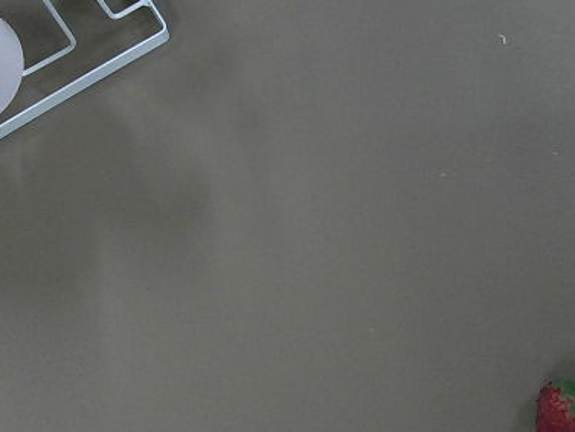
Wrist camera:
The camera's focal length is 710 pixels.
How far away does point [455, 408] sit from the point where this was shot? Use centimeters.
about 42.9cm
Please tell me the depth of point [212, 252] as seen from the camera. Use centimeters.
about 44.5cm
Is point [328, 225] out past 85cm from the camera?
no
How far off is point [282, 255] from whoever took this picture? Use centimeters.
about 44.5cm
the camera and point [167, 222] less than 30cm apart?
no
